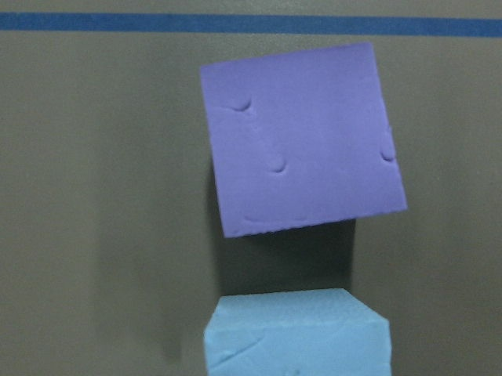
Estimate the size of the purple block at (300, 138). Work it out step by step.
Physical span ≈ 6.0 cm
Edge pixels: (212, 151), (389, 126)
Span in the image = √((389 − 212)² + (151 − 126)²) = 179 px
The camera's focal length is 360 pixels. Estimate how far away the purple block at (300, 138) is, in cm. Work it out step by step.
Distance from the camera = focal length × physical span ÷ span in the image = 360 × 6.0 ÷ 179 = 12.1 cm
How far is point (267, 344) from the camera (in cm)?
11.5
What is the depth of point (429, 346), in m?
0.172
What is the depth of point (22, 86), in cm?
18.8
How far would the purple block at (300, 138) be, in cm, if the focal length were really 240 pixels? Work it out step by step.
Distance from the camera = focal length × physical span ÷ span in the image = 240 × 6.0 ÷ 179 = 8.0 cm
